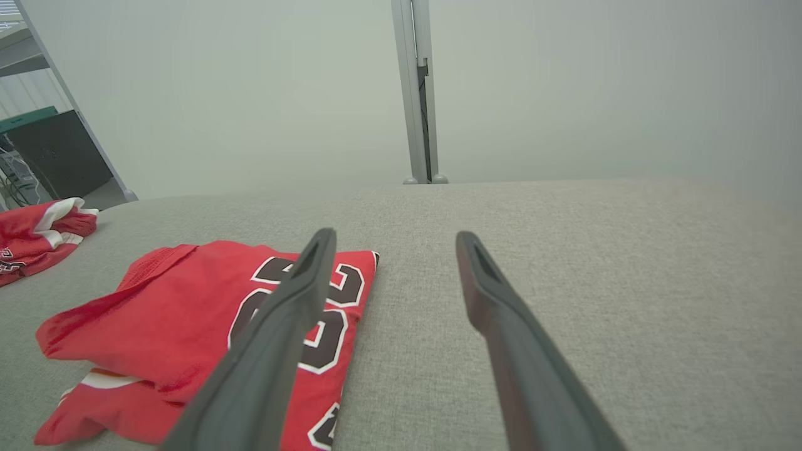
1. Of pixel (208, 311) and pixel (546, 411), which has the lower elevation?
pixel (208, 311)
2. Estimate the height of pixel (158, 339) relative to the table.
approximately 1.2 inches
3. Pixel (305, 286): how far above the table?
approximately 5.2 inches
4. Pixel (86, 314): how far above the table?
approximately 1.6 inches
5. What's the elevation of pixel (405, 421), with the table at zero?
approximately 0.0 inches
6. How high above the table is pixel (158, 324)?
approximately 1.2 inches
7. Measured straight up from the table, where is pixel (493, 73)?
approximately 3.5 inches
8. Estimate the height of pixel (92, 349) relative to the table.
approximately 1.4 inches
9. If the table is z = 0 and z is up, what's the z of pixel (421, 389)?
approximately 0.0 inches
